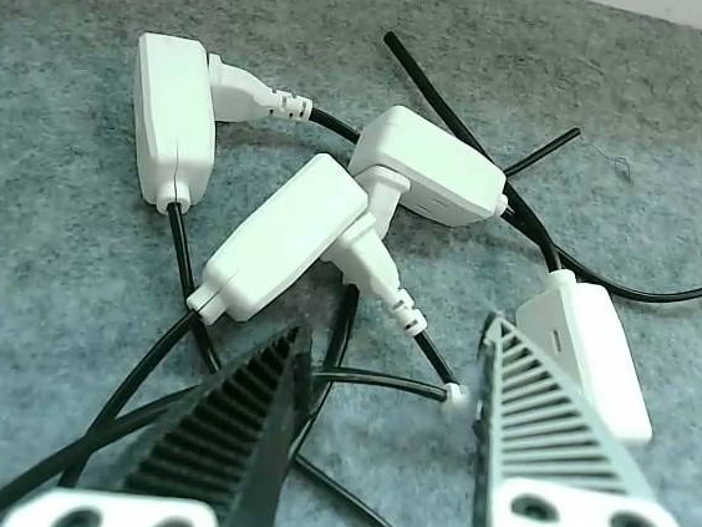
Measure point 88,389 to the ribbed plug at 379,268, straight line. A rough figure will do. Roughly 0.10 m in a straight line.
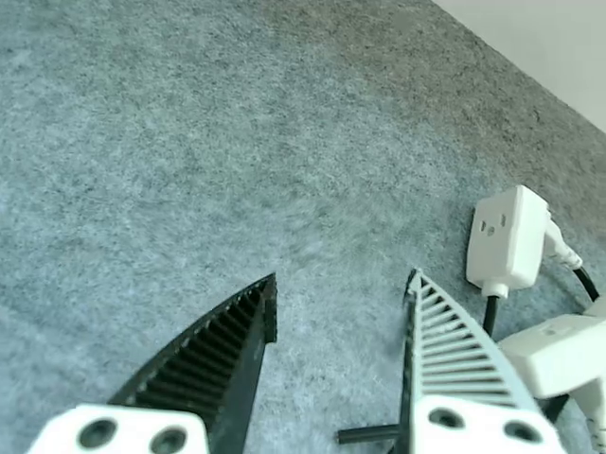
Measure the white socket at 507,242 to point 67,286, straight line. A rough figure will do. Roughly 0.19 m in a straight line.
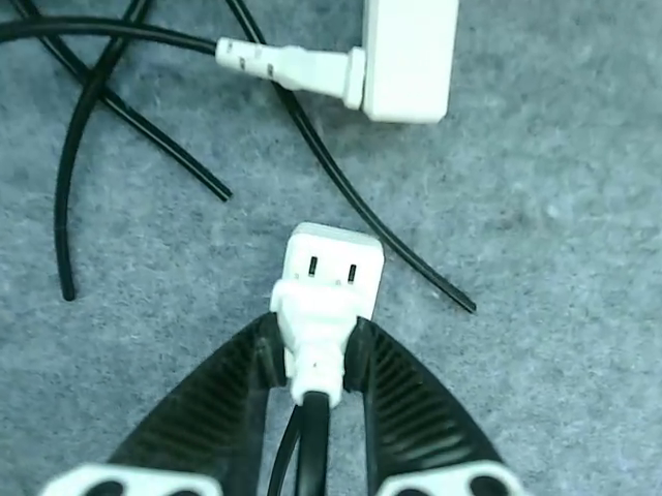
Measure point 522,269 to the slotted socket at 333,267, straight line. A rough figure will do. Roughly 0.06 m in a straight line.
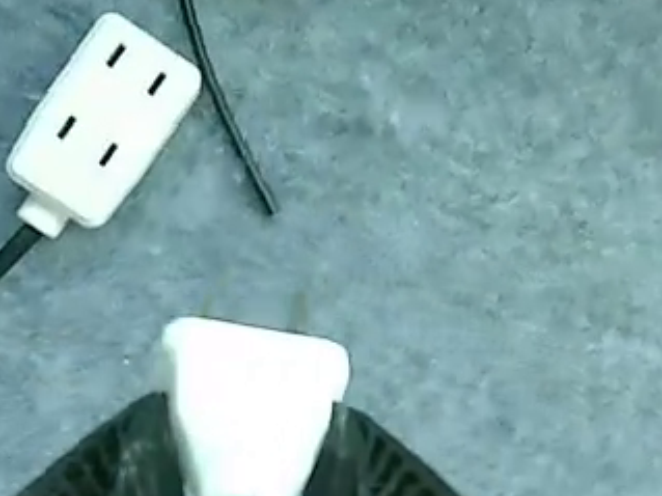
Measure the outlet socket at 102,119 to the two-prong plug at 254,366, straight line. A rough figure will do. Roughly 0.12 m in a straight line.
